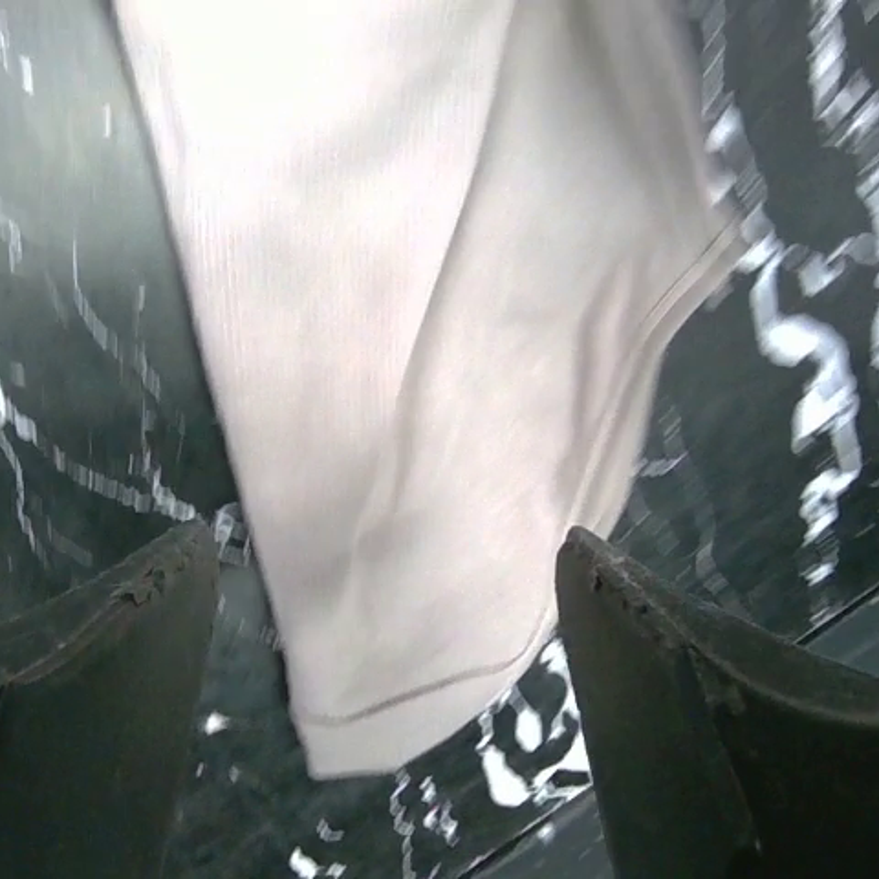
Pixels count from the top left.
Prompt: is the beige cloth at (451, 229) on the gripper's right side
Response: yes

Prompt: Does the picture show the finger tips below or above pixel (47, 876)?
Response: above

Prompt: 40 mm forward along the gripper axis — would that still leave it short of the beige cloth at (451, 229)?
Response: yes

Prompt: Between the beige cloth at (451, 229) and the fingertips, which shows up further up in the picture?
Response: the beige cloth at (451, 229)

